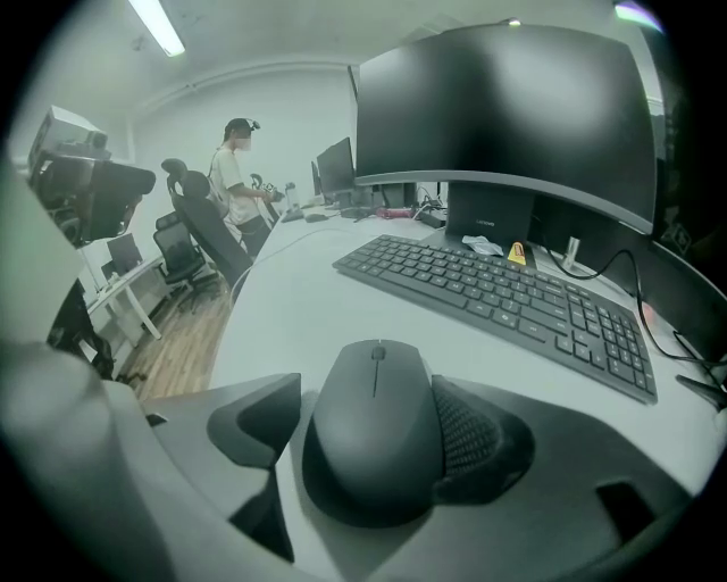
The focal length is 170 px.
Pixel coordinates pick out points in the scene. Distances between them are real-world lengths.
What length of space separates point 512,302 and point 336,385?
17.0 cm

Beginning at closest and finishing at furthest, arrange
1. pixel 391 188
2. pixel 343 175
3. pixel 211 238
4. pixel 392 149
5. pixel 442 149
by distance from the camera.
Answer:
pixel 442 149 < pixel 392 149 < pixel 211 238 < pixel 391 188 < pixel 343 175

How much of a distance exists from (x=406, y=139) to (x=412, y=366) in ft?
1.18

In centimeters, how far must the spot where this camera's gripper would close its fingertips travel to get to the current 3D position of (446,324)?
9.5

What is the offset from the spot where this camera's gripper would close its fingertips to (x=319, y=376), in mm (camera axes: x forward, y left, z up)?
(10, 26, -9)

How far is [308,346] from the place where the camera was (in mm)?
142

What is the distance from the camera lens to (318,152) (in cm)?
212.0

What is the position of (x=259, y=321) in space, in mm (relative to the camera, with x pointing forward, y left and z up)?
(176, 118, -32)

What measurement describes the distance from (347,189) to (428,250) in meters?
1.01

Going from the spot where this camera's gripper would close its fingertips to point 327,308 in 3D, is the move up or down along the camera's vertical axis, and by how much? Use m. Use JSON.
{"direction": "up", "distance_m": 0.036}

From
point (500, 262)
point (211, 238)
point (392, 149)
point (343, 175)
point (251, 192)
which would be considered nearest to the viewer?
point (500, 262)

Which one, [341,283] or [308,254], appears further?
[308,254]

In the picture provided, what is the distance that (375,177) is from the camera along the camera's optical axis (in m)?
0.32

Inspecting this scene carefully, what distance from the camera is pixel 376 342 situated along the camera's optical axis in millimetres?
113

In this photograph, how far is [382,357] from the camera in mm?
103

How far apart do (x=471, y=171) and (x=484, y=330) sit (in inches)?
9.25

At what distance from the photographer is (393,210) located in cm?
62.6

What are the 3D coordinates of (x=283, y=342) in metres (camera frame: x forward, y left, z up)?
(0.147, 0.075, -0.046)

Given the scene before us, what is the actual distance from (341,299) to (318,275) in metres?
0.08

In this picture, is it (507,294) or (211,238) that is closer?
(507,294)

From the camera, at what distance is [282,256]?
1.177 feet

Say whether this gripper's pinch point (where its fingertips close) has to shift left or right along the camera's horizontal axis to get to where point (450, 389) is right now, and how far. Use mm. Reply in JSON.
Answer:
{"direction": "right", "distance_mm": 47}

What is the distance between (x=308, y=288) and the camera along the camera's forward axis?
0.23 metres

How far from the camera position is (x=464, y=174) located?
0.21 meters

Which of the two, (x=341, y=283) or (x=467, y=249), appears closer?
(x=341, y=283)

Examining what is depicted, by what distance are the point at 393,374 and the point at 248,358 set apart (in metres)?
0.13

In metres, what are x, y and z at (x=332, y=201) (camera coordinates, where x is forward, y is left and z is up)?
(1.634, 0.330, 0.936)
